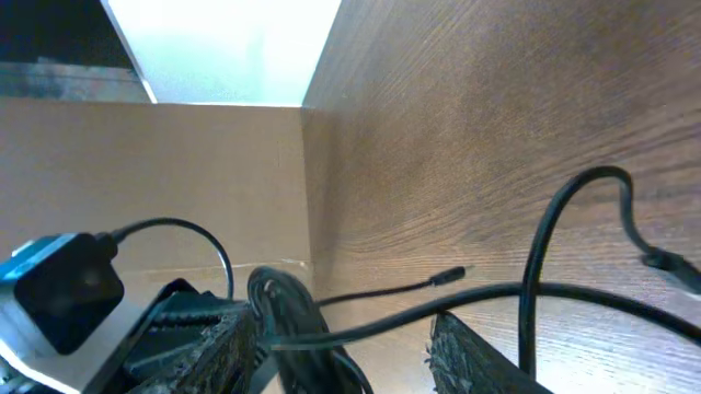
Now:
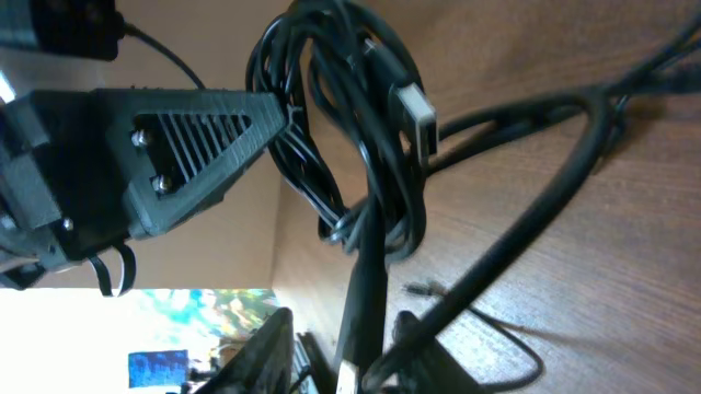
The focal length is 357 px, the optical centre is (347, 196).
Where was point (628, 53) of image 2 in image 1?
[582, 152]
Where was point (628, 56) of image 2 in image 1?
[584, 154]
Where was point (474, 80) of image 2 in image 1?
[466, 192]
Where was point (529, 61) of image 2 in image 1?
[507, 170]
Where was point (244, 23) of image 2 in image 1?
[257, 178]
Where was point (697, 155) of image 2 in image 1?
[680, 229]
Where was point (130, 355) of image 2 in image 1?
out of view
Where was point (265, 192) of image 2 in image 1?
hidden
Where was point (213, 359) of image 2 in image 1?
out of view
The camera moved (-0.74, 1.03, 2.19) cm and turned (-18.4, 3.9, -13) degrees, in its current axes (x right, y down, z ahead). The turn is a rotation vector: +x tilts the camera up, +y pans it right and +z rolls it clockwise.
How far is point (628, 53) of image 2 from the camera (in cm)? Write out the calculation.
In image 1: (582, 152)
Lens distortion: small
With the camera's turn undone = (582, 152) rotated by (18.4, -3.9, 13) degrees = (580, 88)
Disparity in x = 580 - 628 = -48 px
Pixels from centre = 580 - 347 = 233 px
Depth = (focal length * move right - pixels from centre * move ahead) / disparity = (357 * (-0.74) - 233 * 2.19) / (-48) = (-264.18 - 510.27) / (-48) = -774.45 / (-48) = 16.1 cm
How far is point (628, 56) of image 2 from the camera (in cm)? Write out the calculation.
In image 1: (584, 154)
Lens distortion: small
With the camera's turn undone = (584, 154) rotated by (18.4, -3.9, 13) degrees = (581, 90)
Disparity in x = 581 - 628 = -47 px
Pixels from centre = 581 - 347 = 234 px
Depth = (focal length * move right - pixels from centre * move ahead) / disparity = (357 * (-0.74) - 234 * 2.19) / (-47) = (-264.18 - 512.46) / (-47) = -776.64 / (-47) = 16.5 cm
